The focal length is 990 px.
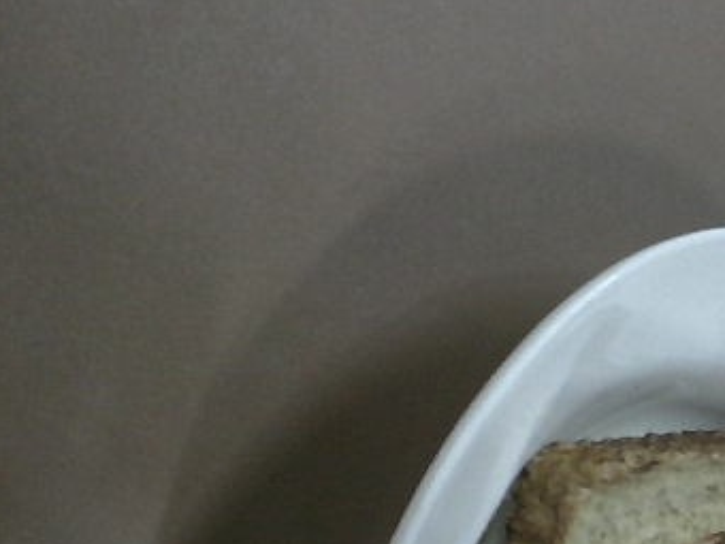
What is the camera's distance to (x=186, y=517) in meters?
0.17

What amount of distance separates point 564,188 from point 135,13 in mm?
102

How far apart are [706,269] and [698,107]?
2.55 inches

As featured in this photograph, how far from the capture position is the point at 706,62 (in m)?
0.24

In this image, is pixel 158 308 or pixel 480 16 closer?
pixel 158 308

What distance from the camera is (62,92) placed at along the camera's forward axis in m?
0.15

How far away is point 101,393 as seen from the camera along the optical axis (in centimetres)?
15.5

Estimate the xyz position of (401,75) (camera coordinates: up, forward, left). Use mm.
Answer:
(37, 187, -7)

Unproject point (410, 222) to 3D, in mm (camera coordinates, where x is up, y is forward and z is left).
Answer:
(9, 190, -9)

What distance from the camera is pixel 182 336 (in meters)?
0.16

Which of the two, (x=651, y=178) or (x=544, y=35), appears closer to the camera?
(x=544, y=35)

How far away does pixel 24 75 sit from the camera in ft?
0.48

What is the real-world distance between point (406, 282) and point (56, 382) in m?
0.07

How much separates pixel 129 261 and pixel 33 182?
0.75 inches

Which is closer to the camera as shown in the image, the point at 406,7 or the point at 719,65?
the point at 406,7

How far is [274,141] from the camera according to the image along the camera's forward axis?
0.561 feet

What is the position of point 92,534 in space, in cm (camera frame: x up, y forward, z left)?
(-4.1, 15.5, 4.2)

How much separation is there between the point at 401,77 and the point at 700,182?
0.10 m

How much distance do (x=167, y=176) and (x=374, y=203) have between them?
42 millimetres

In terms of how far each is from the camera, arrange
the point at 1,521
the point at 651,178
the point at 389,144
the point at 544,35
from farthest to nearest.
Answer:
the point at 651,178
the point at 544,35
the point at 389,144
the point at 1,521

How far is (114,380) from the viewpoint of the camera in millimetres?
156

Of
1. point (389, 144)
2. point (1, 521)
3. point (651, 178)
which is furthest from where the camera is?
point (651, 178)

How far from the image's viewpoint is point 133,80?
0.16m
